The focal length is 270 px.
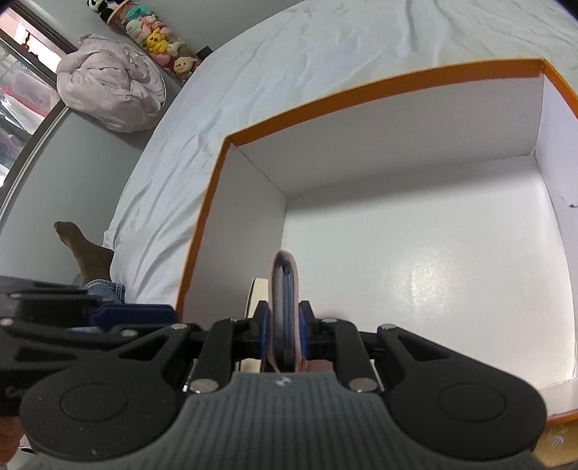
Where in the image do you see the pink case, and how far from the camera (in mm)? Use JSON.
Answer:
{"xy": [285, 300], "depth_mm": 123}

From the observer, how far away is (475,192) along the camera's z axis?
0.614 ft

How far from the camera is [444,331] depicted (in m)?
0.169

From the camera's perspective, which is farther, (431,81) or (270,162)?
(270,162)

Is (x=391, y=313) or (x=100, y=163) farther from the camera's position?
(x=100, y=163)

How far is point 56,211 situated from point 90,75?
75.5 centimetres

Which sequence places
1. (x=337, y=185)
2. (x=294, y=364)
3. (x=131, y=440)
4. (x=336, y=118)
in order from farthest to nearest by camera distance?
1. (x=337, y=185)
2. (x=336, y=118)
3. (x=294, y=364)
4. (x=131, y=440)

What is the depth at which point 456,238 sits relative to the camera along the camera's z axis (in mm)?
187

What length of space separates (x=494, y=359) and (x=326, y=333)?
15.3cm

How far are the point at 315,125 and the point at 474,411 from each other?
0.215 meters

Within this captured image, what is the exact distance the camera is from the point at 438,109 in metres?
0.161

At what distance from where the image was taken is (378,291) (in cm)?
21.0

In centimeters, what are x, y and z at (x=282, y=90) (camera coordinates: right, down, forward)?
(-0.5, -26.7, 41.5)

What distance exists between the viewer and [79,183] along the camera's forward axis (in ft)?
3.767

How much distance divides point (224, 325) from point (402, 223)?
0.184 metres

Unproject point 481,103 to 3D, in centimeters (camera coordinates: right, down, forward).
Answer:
(14.7, -10.5, 14.1)

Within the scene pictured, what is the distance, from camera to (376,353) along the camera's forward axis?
8.1cm

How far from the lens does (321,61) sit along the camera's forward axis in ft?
1.300
